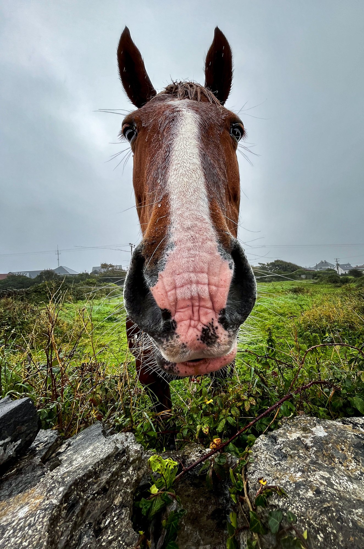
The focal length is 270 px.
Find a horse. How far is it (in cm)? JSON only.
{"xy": [183, 221], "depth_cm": 47.4}
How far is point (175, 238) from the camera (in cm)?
46.1
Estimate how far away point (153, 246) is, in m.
0.48
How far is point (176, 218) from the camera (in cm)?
48.2
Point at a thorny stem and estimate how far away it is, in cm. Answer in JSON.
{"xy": [252, 423], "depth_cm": 46.3}
